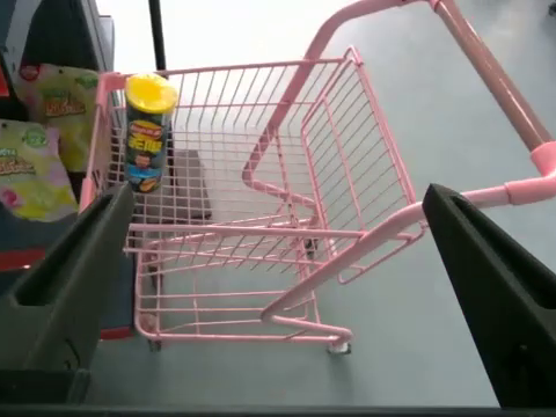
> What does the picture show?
A pink wire shopping cart on a grey floor holds a dark canister with a yellow lid, with colourful packets to the left and dark gripper fingers at the edges.
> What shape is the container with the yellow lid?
It is a cylinder.
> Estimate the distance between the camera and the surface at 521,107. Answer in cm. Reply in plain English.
It's 50.5 centimeters away.
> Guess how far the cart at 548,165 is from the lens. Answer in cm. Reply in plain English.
Around 46.4 centimeters.
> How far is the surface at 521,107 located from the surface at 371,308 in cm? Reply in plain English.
Close to 88.8 centimeters.
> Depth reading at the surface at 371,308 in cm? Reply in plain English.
126.9 centimeters, roughly.
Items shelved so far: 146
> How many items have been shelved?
146 items
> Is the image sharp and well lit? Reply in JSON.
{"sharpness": "slightly soft", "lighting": "bright enough to see clearly"}
